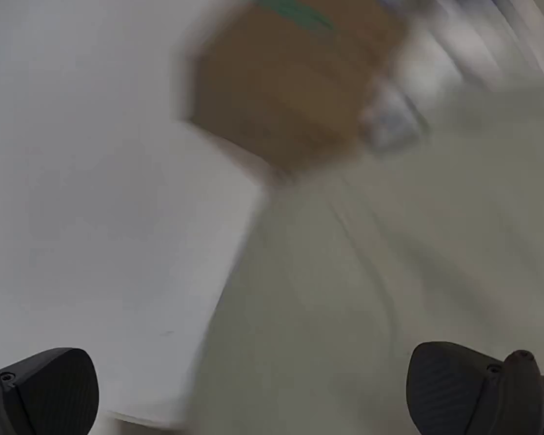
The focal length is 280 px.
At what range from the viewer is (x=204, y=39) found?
54.8 cm

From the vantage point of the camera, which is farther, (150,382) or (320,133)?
(150,382)

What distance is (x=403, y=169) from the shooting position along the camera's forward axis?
1.501 feet

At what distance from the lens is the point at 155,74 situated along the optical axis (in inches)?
41.88

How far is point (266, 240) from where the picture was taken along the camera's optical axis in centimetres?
92.4

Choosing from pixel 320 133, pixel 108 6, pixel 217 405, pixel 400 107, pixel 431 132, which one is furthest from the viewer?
pixel 108 6

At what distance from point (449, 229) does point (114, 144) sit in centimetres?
119.3

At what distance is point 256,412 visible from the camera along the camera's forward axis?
1.877ft

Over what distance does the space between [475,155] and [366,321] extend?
0.970 feet

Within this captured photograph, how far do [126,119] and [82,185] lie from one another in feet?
1.126

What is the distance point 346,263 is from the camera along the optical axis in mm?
500

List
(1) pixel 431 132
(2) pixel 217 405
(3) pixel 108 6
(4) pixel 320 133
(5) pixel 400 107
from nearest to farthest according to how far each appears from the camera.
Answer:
1. (1) pixel 431 132
2. (5) pixel 400 107
3. (4) pixel 320 133
4. (2) pixel 217 405
5. (3) pixel 108 6

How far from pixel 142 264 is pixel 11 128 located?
2.979 feet

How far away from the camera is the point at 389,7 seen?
71.0 centimetres

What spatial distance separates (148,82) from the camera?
1.057m

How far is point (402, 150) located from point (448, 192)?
15.5 cm

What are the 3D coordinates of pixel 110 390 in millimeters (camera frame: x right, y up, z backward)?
(-786, -875, -1053)

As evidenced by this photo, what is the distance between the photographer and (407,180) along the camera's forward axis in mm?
441

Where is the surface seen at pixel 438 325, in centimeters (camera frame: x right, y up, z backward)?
(20.5, -13.0, -28.5)

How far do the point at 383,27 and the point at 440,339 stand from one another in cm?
87.6

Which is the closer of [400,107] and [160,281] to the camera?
[400,107]

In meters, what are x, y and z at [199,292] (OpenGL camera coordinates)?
(-0.322, -0.342, -1.194)

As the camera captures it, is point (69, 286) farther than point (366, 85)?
Yes
